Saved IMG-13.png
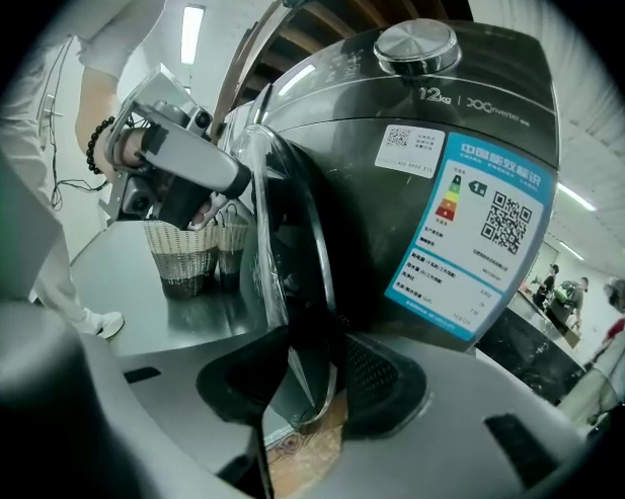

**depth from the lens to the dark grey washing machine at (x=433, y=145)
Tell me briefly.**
Looks like 6.6 cm.

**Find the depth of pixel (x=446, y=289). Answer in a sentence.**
It's about 6.9 cm away.

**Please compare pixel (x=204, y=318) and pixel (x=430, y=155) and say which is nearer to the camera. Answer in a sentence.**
I'd say pixel (x=430, y=155).

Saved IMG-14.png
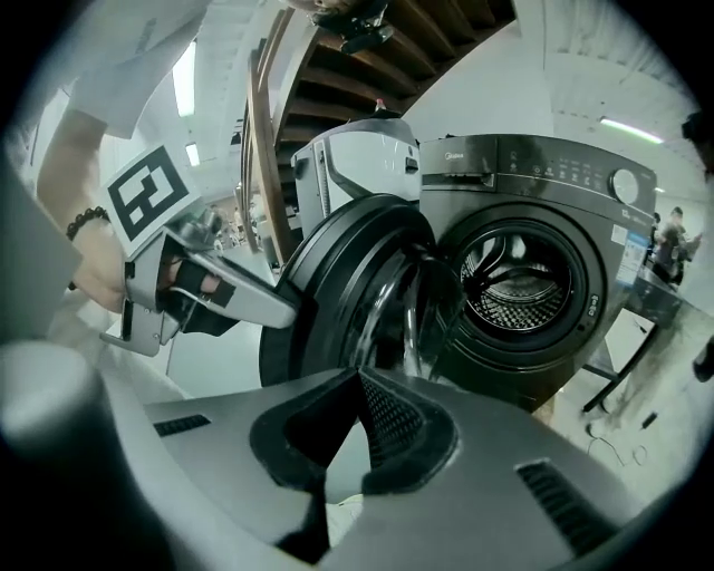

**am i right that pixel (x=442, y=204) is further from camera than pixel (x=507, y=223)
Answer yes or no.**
yes

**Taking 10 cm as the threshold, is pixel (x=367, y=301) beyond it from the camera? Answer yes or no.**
yes

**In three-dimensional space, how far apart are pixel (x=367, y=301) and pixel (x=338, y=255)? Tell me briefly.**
About 5.3 cm, straight-line.

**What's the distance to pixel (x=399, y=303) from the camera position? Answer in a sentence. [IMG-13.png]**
I'd estimate 8.8 cm.

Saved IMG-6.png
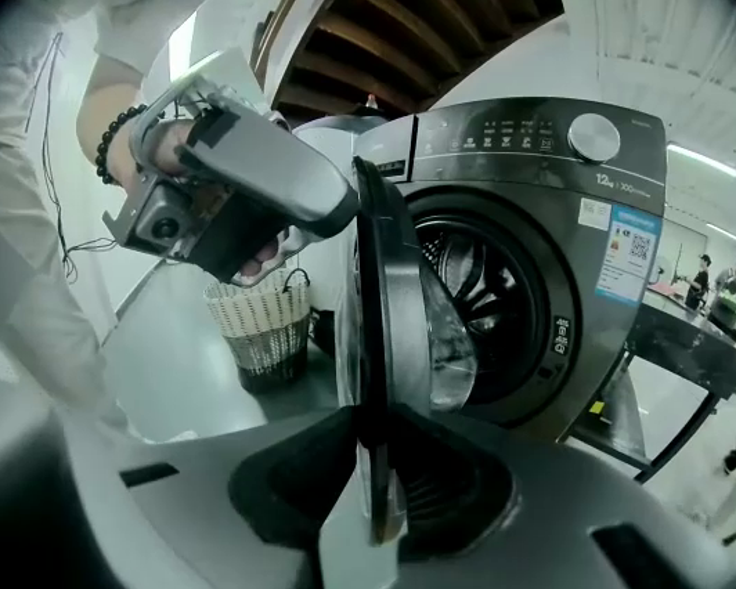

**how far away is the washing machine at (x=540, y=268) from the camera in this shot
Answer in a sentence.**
The washing machine at (x=540, y=268) sits about 23.6 cm away.

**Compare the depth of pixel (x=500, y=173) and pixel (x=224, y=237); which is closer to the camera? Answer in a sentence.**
The nearer one is pixel (x=224, y=237).

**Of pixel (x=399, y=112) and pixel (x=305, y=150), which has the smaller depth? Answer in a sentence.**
Pixel (x=305, y=150) is in front.

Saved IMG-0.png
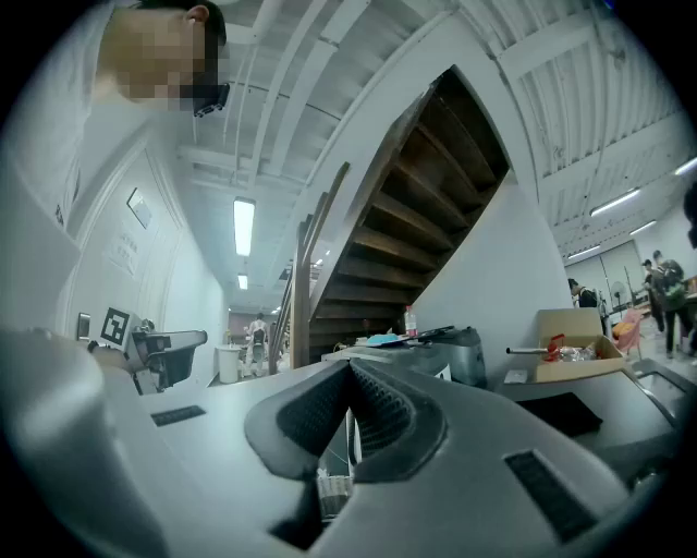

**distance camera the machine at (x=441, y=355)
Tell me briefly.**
Maybe 72.4 cm.

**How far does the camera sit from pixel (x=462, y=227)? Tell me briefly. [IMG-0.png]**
Depth: 146.4 cm.

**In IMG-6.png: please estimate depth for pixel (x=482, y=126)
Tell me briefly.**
About 23.9 cm.

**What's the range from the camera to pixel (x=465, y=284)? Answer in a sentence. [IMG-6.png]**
The depth is 35.1 cm.

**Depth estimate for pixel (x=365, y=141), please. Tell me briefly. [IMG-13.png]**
Around 9.6 cm.

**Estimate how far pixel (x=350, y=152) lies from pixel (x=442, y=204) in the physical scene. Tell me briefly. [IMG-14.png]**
Somewhere around 48.6 cm.

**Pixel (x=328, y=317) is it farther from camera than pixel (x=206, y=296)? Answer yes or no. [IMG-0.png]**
no

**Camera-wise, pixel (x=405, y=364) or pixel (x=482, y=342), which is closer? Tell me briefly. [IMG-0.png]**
Looks like pixel (x=405, y=364).

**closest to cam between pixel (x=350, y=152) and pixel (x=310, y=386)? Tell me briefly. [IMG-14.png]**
Pixel (x=310, y=386), by the look of it.

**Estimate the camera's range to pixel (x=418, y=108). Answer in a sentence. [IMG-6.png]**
It's roughly 152.3 cm from the lens.

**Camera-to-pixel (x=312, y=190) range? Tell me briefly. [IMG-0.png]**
132.9 cm.

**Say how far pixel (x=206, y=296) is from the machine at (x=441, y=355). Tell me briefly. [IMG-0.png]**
Around 317.3 cm, point to point.

